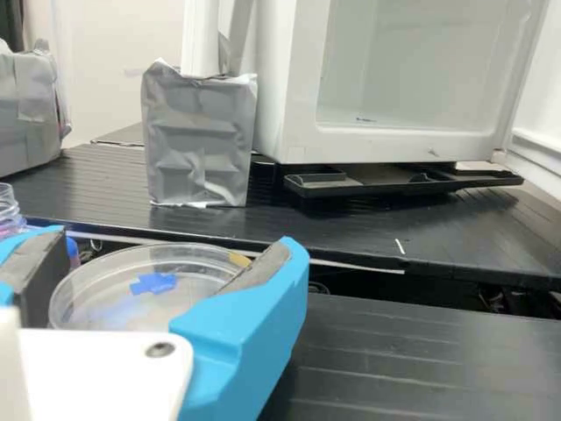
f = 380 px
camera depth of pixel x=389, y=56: 64.4 centimetres.
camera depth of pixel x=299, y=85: 34.5 centimetres.
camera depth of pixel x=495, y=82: 48.7 centimetres.
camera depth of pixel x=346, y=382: 16.1 centimetres.
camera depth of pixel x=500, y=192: 49.3 centimetres.
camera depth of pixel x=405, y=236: 33.1 centimetres.
